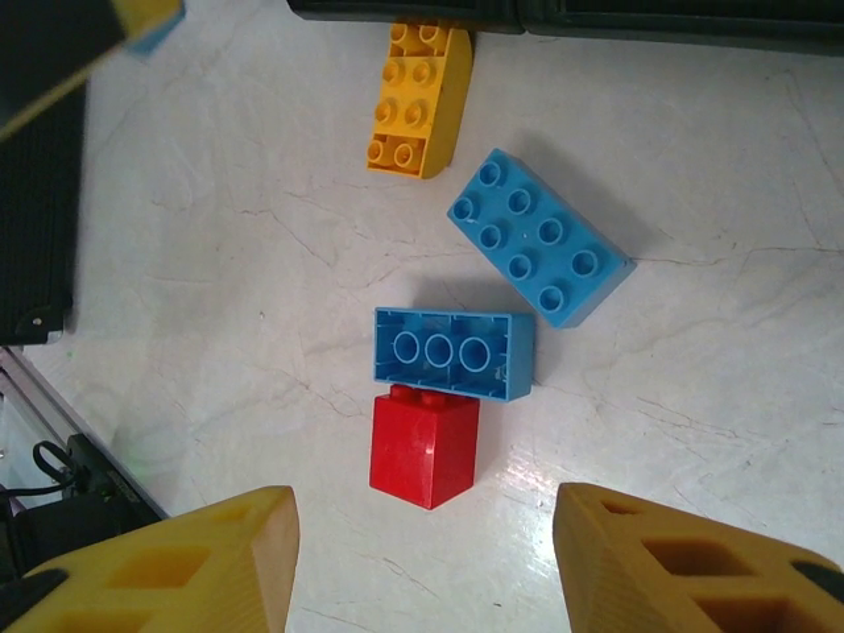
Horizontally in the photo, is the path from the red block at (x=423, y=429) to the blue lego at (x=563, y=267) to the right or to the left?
Right.
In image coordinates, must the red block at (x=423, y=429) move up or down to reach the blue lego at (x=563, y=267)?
Up.
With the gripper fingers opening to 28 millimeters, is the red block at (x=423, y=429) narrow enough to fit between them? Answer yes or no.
No.
